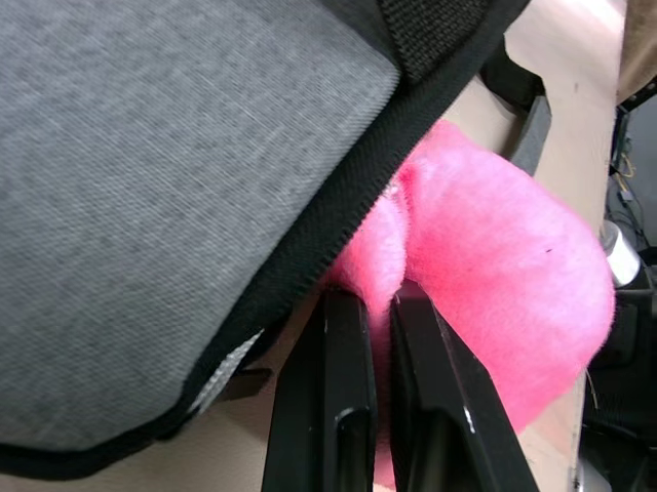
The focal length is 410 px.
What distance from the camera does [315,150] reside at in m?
0.071

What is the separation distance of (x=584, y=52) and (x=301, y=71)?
0.886 feet

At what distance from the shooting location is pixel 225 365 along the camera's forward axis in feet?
0.214

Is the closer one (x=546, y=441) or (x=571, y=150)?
(x=546, y=441)

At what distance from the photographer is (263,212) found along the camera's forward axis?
0.219 ft

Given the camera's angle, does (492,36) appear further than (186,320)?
Yes

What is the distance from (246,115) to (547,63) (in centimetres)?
23.3

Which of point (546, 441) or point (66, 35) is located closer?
point (66, 35)

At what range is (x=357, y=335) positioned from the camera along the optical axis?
2.63 inches

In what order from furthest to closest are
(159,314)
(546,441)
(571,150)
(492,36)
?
(571,150) > (546,441) > (492,36) > (159,314)

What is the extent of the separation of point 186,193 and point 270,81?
0.026 meters

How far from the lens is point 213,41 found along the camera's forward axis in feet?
0.234

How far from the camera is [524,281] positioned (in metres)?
0.091

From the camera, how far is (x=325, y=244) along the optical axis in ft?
0.234

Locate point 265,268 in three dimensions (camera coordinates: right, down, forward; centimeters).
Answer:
(-1.0, 0.4, 6.8)

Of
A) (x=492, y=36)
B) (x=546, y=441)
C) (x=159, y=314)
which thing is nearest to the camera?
(x=159, y=314)

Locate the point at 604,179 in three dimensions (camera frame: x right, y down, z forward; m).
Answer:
(0.139, -0.033, 0.200)

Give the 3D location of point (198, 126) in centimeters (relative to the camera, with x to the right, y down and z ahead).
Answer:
(-2.1, -2.0, 6.6)

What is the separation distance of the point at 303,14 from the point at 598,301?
8.7 centimetres

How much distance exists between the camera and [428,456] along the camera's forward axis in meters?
0.062

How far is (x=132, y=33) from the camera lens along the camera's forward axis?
0.223 feet
